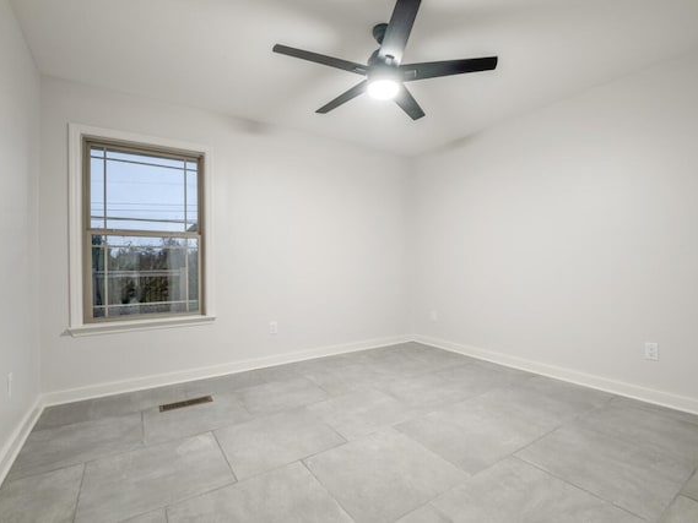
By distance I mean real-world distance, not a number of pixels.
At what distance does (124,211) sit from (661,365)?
14.9 ft

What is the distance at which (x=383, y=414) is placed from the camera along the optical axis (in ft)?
8.11

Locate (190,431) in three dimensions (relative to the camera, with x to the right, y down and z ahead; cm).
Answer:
(-101, 110, 230)

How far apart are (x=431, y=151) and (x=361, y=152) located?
93 cm

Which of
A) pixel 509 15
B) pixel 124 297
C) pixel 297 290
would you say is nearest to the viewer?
pixel 509 15

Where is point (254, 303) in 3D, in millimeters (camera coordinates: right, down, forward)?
(-964, 430, 3661)

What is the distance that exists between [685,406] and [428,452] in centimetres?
199

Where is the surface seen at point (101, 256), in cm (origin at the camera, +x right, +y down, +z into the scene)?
(-211, -4, 311)

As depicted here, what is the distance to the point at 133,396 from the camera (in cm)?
294

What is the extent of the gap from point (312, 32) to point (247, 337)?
8.98 feet

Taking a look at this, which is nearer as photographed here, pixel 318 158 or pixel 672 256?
pixel 672 256

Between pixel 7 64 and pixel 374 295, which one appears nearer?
pixel 7 64

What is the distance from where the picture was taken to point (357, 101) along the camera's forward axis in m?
3.22

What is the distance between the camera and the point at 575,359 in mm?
3017

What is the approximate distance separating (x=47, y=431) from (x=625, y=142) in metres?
4.63

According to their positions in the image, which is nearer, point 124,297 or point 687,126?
point 687,126

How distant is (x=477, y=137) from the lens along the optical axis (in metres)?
3.89

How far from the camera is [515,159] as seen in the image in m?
3.50

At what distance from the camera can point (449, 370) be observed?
3.44 meters

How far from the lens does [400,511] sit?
1504 millimetres

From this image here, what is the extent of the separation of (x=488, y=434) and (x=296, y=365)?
6.89 feet

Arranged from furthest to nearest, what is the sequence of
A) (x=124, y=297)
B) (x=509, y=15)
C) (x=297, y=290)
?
1. (x=297, y=290)
2. (x=124, y=297)
3. (x=509, y=15)

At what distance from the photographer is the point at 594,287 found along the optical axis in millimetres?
2888
